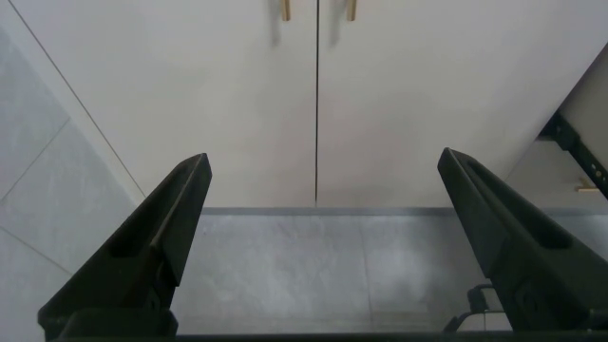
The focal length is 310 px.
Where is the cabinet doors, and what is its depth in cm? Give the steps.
Position in the image: (380, 85)
Edges: (319, 103), (560, 103)
Span in pixels = 560 - 319 = 241 px
True span ~ 41.8 cm
Distance = focal length * true span / span in pixels = 310 * 41.8 / 241 = 53.8 cm
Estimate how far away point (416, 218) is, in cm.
91.8
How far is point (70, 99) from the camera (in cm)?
52.0
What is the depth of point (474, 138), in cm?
59.9
